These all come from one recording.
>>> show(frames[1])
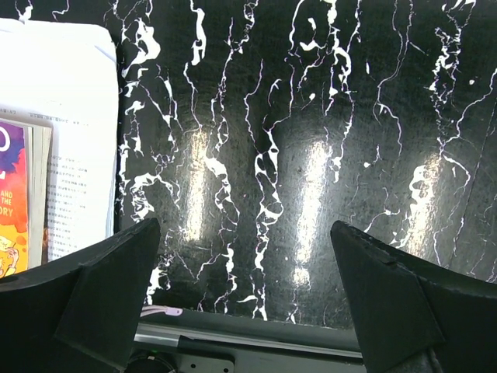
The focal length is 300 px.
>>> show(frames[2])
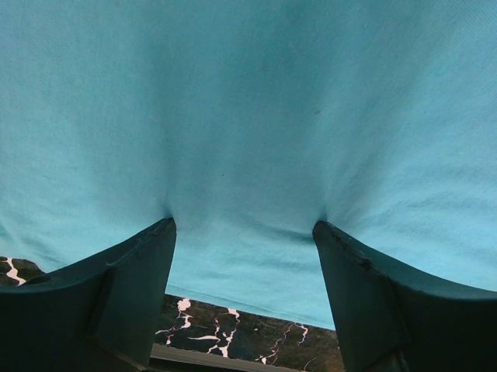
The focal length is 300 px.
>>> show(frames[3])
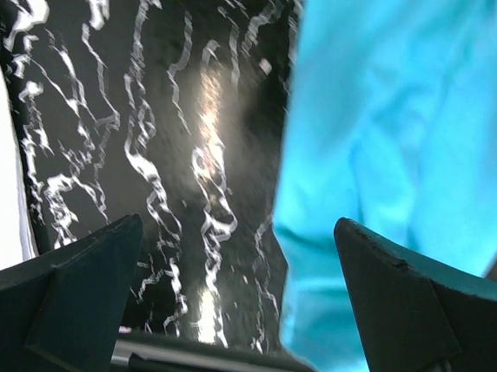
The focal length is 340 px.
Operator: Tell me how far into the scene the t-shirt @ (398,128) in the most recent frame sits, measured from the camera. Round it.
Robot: 0.22 metres
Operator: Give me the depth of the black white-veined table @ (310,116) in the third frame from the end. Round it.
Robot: 0.31 metres
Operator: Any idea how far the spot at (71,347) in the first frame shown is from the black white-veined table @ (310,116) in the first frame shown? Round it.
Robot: 0.28 metres
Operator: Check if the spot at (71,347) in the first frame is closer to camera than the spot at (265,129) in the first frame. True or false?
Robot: true
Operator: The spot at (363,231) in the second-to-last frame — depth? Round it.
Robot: 0.15 metres
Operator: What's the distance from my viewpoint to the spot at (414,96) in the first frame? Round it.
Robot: 0.30 metres
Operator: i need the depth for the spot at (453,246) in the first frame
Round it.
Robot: 0.33 metres
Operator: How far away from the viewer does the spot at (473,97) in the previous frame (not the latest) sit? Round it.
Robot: 0.11 metres
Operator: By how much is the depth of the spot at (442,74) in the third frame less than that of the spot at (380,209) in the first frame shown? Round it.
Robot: 0.12 metres
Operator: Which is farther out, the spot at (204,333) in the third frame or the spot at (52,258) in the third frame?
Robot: the spot at (204,333) in the third frame
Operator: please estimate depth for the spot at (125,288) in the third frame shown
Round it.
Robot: 0.13 metres
